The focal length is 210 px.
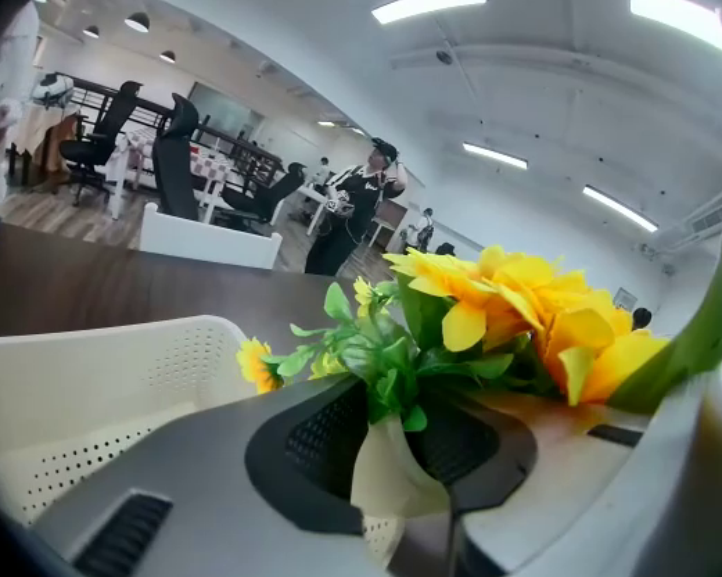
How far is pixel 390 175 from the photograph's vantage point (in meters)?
1.45

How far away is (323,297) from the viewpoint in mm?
654

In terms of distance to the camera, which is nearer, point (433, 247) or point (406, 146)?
point (406, 146)

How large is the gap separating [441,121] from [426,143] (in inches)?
26.06

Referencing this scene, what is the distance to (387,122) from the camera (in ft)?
10.26

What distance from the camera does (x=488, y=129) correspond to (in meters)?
2.65

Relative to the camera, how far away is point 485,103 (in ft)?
6.93

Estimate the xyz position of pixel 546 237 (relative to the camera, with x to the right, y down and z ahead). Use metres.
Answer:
(3.725, -0.947, 3.124)

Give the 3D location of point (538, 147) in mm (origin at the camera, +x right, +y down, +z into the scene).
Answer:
(2885, -2300, 2205)

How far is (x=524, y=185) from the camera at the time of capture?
10.757 feet

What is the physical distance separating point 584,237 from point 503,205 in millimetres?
1841

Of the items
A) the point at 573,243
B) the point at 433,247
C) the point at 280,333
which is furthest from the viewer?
the point at 433,247

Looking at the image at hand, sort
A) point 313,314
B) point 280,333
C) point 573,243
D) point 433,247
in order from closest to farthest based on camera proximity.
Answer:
1. point 280,333
2. point 313,314
3. point 573,243
4. point 433,247

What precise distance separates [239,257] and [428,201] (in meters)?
5.12

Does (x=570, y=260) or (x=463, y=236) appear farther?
(x=463, y=236)

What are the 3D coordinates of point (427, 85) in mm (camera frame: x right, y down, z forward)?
(1009, -3433, 2433)

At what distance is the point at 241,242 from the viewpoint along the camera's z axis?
0.53 metres

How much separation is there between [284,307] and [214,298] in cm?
16.5

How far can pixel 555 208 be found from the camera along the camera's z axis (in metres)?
2.94

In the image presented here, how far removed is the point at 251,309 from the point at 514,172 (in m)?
5.19

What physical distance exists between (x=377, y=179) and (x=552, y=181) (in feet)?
12.78

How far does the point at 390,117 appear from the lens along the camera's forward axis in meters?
3.07

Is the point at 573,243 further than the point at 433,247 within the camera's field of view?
No
